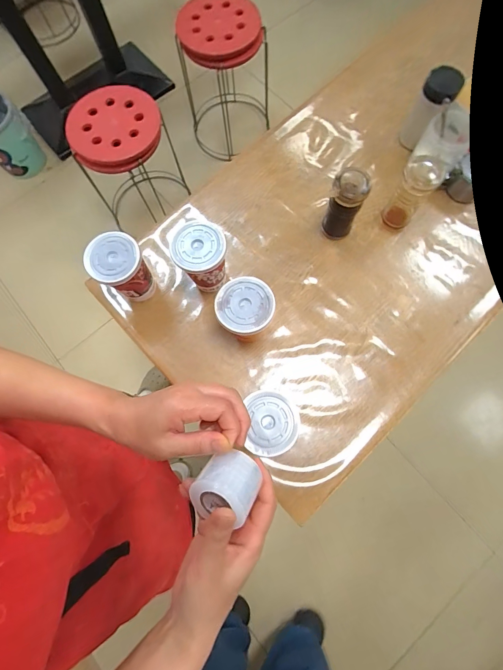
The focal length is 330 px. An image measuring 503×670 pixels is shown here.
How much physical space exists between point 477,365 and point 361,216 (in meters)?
0.857

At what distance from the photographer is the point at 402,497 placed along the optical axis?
3.959ft

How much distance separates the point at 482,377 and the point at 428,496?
0.474 m

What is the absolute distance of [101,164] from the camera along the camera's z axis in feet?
3.534

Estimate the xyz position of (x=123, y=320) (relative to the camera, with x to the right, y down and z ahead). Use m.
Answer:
(-0.241, -0.028, 0.617)

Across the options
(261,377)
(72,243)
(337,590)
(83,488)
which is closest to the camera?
(83,488)

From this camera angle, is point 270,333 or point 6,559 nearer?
point 6,559

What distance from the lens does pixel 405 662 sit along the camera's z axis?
1.050 metres

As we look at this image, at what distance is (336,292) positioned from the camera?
616mm

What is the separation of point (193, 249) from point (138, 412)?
0.298m

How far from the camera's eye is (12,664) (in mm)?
208

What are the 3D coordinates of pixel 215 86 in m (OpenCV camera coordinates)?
(-0.171, -1.176, 1.560)

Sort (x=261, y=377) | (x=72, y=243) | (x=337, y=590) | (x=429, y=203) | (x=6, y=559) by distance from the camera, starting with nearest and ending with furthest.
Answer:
(x=6, y=559)
(x=261, y=377)
(x=429, y=203)
(x=337, y=590)
(x=72, y=243)

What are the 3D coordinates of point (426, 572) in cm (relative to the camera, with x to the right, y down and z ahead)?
(60.1, 81.6, 113.0)

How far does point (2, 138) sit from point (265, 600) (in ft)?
6.763

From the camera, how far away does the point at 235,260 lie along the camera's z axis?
2.091 ft

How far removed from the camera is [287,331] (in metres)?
0.594

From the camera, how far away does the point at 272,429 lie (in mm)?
443

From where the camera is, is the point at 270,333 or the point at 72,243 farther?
the point at 72,243

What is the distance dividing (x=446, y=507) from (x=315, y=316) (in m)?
1.049

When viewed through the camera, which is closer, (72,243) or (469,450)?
(469,450)

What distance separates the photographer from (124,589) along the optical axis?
426mm

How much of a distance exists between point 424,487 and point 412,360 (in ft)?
2.914
